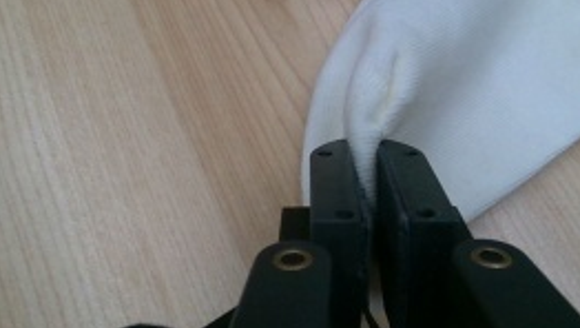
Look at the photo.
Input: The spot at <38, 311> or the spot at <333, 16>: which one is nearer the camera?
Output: Pretty sure it's the spot at <38, 311>.
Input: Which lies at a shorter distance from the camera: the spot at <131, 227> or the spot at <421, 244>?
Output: The spot at <421, 244> is in front.
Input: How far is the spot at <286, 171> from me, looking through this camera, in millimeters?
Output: I'd estimate 119 mm.
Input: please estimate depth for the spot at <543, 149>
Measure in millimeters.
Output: 103 mm from the camera.
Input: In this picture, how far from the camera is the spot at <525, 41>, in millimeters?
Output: I'd say 120 mm.
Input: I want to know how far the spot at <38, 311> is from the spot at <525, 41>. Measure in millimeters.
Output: My estimate is 132 mm.
